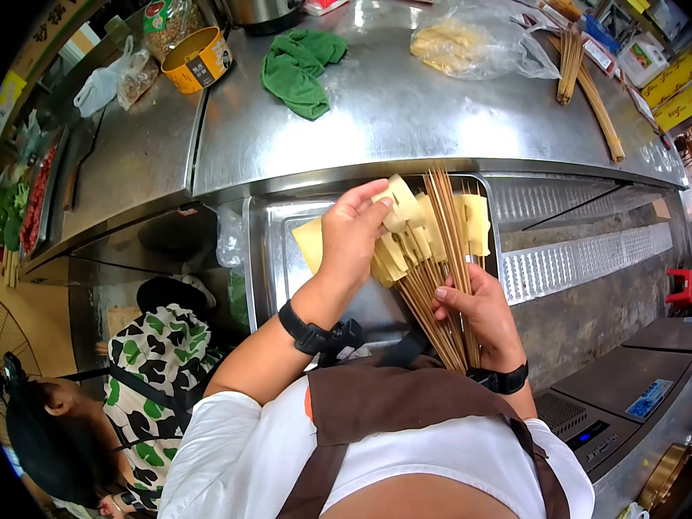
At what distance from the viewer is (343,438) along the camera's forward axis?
6.23 inches

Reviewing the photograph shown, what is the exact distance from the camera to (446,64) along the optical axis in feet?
1.047

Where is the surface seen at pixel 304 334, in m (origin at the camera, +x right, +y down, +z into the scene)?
(-0.044, 0.079, 0.271)

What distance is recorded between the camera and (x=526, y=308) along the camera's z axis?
1.031 meters

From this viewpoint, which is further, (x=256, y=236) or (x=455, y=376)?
(x=256, y=236)

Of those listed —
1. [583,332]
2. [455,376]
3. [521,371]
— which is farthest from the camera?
[583,332]

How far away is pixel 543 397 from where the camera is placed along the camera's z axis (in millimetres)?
755

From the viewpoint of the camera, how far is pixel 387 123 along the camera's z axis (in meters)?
0.324

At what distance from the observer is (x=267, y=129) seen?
33.4cm

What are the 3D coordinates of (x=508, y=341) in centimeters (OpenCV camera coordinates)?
(19.2, 9.8, 26.2)

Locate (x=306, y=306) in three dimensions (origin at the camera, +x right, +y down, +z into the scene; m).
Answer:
(-0.042, 0.048, 0.271)

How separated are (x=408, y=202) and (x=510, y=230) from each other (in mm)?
1073

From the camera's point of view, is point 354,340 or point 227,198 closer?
point 354,340

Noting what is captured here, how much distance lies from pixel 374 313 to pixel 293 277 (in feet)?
0.448

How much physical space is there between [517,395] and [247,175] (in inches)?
18.53

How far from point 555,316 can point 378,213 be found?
1329 millimetres

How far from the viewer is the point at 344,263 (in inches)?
10.45

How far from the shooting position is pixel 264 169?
0.326 metres

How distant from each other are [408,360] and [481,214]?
9.01 inches

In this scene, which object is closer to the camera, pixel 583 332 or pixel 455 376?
pixel 455 376

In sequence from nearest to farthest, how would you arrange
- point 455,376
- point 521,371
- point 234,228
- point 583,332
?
point 455,376 < point 521,371 < point 234,228 < point 583,332

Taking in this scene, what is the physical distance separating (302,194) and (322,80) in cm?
19.5

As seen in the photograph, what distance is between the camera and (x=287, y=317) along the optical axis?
0.274 metres
